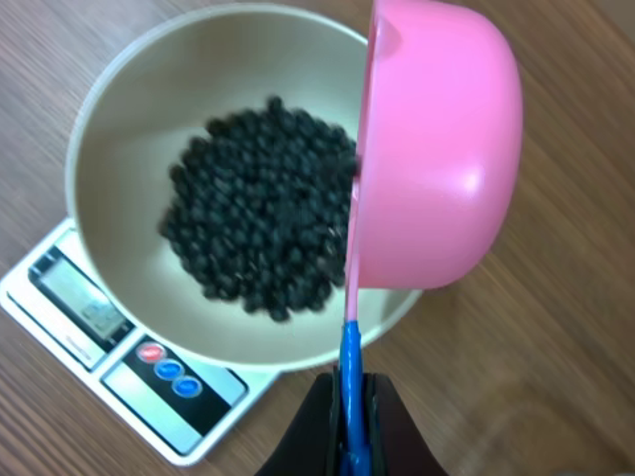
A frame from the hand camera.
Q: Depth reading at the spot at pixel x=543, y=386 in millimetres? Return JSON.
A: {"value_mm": 297}
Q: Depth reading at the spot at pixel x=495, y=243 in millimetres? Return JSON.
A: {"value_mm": 309}
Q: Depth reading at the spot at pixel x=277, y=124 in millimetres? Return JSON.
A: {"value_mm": 258}
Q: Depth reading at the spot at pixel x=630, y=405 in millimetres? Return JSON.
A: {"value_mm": 302}
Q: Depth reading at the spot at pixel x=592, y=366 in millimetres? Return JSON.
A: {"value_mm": 303}
